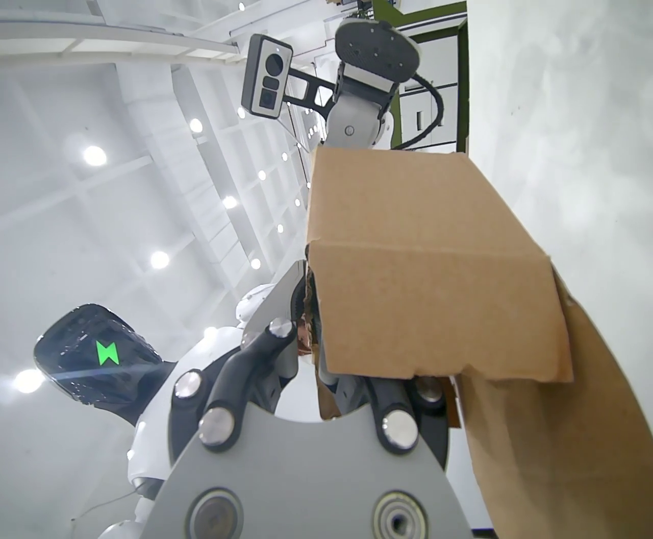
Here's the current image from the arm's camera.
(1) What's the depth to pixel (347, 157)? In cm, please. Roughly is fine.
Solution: 12 centimeters
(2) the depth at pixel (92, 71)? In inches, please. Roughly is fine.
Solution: 126 inches
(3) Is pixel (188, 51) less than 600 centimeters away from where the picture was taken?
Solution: yes
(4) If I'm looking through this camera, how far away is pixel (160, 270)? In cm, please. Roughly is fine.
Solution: 400 centimeters
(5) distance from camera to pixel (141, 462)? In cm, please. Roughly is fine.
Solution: 32 centimeters
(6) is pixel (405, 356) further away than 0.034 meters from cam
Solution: yes
